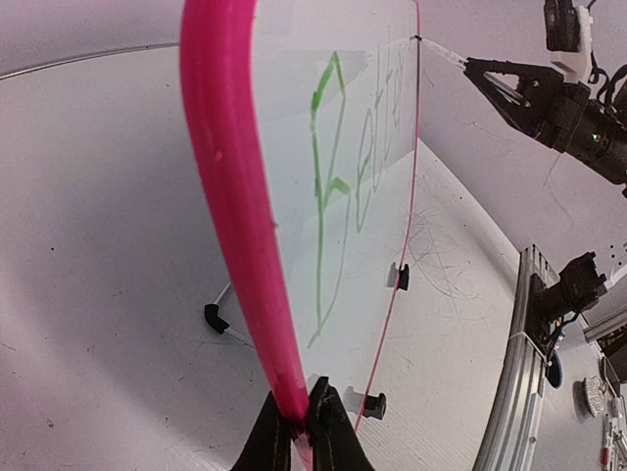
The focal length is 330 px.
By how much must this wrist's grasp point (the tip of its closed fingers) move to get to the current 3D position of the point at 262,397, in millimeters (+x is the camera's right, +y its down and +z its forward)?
(-34, 80, 145)

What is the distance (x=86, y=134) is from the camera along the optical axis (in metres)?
0.29

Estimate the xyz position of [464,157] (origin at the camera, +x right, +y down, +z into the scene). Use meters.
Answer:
(0.356, -0.160, 0.674)

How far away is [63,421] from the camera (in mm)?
156

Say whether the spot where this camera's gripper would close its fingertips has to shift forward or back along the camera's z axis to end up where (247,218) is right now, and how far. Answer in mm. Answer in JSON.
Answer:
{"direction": "back", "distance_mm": 52}

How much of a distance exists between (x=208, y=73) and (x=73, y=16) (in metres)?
0.50

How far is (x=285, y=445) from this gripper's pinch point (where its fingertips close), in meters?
0.03

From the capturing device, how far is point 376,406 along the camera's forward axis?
238 millimetres

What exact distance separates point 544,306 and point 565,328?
0.258 feet

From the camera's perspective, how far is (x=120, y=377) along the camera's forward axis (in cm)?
19.5

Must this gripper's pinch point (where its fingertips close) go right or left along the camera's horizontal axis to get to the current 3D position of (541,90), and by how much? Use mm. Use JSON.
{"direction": "right", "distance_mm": 203}

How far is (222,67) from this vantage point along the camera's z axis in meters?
0.03

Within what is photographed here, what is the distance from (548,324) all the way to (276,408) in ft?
2.11

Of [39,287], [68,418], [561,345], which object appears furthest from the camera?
[561,345]

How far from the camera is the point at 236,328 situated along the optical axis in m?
0.26

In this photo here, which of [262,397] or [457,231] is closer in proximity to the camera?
[262,397]

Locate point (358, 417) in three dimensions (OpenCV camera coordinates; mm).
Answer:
(47, 165, 260)

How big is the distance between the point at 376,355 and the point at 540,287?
47.0 cm

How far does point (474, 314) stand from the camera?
43.5cm

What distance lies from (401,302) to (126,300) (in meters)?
0.29

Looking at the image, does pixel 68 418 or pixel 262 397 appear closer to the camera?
pixel 68 418

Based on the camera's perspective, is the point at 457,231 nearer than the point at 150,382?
No

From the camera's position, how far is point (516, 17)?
0.49 meters

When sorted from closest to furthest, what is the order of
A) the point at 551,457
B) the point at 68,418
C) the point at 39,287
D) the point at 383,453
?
the point at 68,418, the point at 39,287, the point at 383,453, the point at 551,457

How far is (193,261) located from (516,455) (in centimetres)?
45.3

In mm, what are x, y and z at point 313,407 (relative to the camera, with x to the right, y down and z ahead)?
(2, 45, 77)

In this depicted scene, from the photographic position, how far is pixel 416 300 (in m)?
0.39
